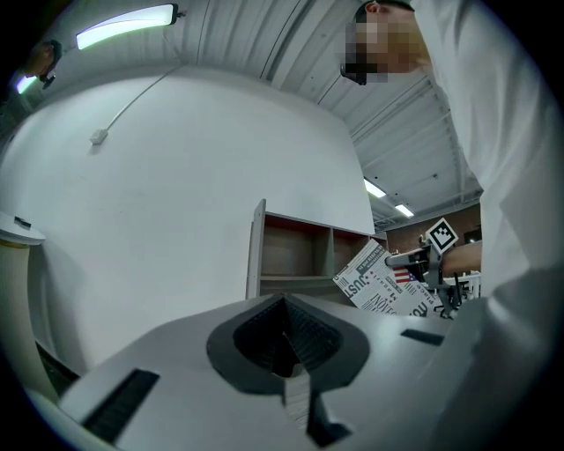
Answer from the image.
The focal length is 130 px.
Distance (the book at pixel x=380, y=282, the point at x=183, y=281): 646mm
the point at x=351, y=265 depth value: 359mm
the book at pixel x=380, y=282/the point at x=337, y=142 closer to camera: the book at pixel x=380, y=282
